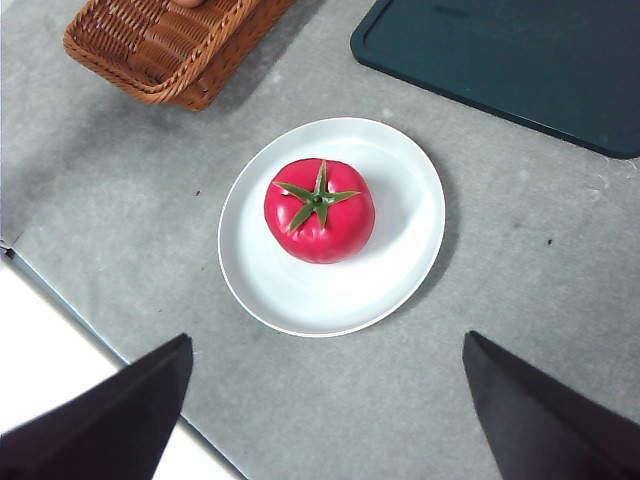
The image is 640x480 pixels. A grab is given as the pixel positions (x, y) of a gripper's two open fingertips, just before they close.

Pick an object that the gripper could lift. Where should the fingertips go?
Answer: [[272, 247], [368, 172]]

